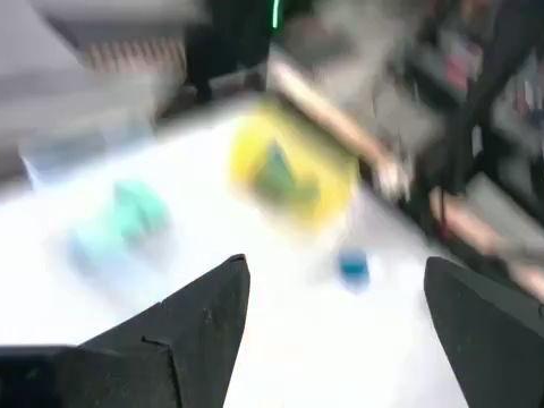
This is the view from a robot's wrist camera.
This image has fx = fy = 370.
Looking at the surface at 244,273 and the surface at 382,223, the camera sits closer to the surface at 244,273.
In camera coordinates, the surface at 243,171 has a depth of 21.9 inches.
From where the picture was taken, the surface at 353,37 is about 151.4 inches away.
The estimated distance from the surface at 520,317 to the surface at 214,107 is 24.9 inches.
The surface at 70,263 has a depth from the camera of 14.9 inches.
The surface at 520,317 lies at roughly 2.5 inches from the camera.
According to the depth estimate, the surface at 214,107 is 25.6 inches from the camera.
